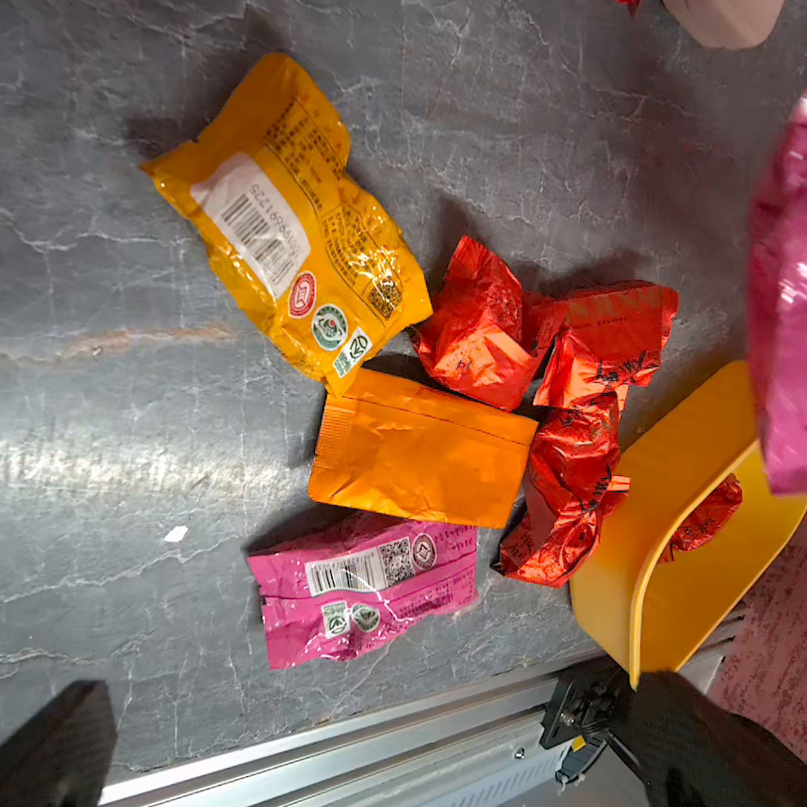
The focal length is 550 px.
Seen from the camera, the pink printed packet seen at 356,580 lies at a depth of 23.3 centimetres.
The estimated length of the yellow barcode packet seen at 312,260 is 9.0 centimetres.
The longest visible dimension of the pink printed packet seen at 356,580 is 10.8 centimetres.
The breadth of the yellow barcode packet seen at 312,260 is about 5.4 centimetres.
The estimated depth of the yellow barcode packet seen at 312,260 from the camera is 17.8 centimetres.
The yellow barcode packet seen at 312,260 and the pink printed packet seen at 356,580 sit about 12.8 centimetres from each other.
